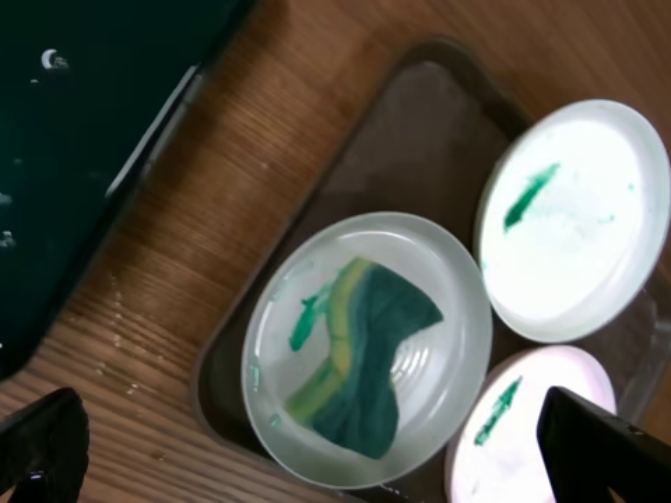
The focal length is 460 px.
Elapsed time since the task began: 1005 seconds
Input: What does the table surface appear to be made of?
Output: Wood
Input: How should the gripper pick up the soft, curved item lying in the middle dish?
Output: Pinch it gently by its sides
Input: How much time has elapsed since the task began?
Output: 1005 seconds have elapsed since the task began.
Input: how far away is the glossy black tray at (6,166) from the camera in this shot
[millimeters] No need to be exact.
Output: approx. 213 mm
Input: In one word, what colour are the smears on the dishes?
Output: Green
